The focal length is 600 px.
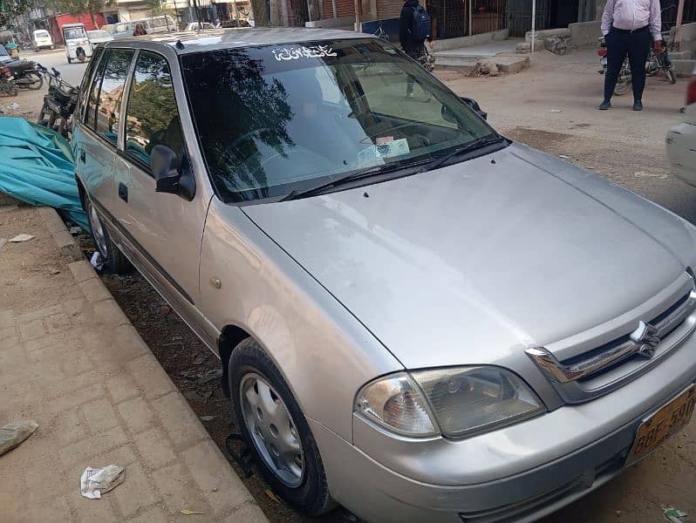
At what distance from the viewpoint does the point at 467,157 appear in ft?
9.65

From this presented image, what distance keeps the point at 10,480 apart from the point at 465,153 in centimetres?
252

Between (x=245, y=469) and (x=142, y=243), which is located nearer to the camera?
(x=245, y=469)

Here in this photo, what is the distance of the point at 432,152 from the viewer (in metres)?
2.96

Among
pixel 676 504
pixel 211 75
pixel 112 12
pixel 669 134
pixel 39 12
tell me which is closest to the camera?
pixel 676 504

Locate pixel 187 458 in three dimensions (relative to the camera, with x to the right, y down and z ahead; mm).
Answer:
(-681, 835, 2531)

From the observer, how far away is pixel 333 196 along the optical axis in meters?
2.53

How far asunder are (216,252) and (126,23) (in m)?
41.2

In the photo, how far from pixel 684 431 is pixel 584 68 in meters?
11.4

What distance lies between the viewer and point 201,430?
2.67 meters

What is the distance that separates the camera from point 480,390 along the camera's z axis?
69.9 inches

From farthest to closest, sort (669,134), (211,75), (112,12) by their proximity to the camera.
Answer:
(112,12)
(669,134)
(211,75)

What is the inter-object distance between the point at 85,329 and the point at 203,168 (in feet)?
5.31

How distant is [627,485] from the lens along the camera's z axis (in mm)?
2447

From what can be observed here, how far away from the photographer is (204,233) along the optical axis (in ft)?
8.41

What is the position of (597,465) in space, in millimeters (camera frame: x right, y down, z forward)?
(765, 629, 1840)

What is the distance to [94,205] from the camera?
14.8 feet

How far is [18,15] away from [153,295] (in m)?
15.1

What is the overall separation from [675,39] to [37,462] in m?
12.5

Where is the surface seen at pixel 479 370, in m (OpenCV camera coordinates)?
(0.39, 0.32, 1.76)

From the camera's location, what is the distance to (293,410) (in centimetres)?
208

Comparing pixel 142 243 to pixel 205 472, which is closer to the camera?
pixel 205 472
